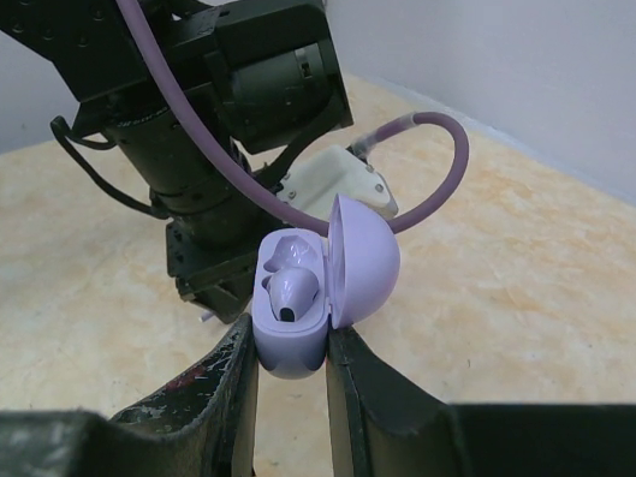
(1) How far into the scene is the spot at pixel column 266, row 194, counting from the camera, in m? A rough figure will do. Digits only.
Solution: 0.21
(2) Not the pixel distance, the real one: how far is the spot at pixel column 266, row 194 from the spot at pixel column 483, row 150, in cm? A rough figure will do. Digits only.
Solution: 52
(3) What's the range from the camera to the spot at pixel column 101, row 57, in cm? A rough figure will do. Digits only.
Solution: 20
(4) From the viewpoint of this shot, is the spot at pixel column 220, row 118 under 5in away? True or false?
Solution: false
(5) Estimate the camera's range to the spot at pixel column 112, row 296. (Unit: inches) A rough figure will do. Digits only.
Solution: 17
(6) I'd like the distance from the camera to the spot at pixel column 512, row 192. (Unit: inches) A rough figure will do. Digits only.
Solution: 23
